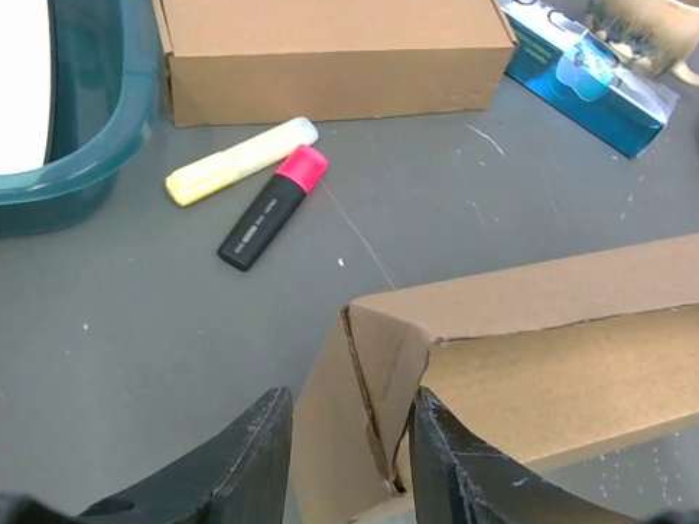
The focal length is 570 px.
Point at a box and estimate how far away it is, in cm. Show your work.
Pixel: (569, 360)
Edge pixels: (521, 267), (575, 461)
Span in the image = sqrt((575 - 521)^2 + (461 - 267)^2) = 201 px
Real span: about 6.6 cm
Distance = focal length * real span / span in the image = 570 * 6.6 / 201 = 18.7 cm
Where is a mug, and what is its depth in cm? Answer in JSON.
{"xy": [652, 23], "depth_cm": 45.8}
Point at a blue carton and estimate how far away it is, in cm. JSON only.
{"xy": [559, 61], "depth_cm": 47.6}
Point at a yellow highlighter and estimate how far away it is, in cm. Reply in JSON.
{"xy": [210, 175], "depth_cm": 37.9}
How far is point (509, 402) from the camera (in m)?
0.173
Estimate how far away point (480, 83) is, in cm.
44.9
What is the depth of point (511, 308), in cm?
15.6
